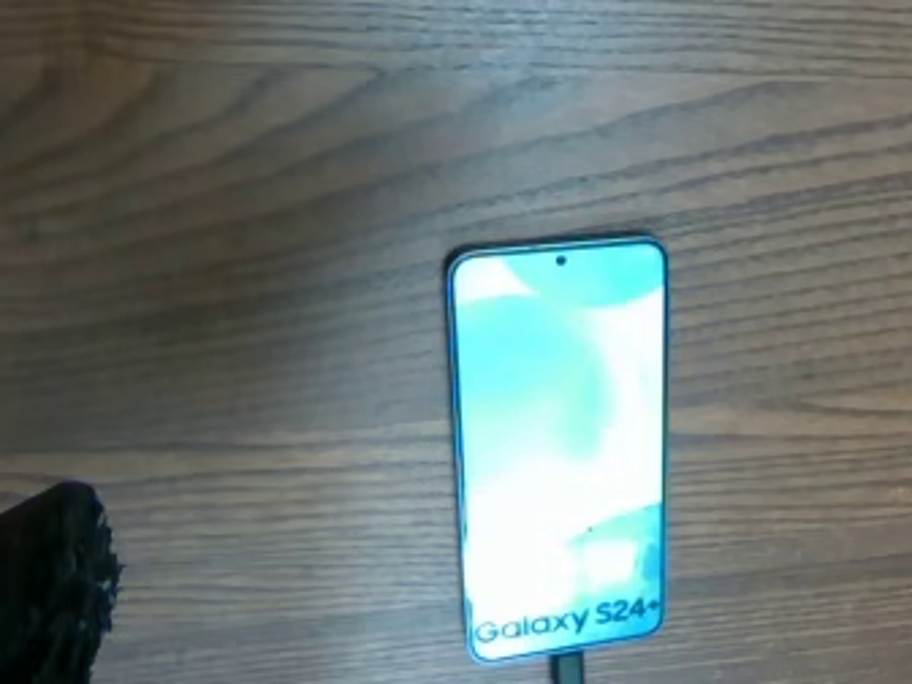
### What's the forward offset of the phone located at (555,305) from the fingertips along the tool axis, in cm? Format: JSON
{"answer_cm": 18.1}

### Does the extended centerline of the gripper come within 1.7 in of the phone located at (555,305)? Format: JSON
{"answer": false}

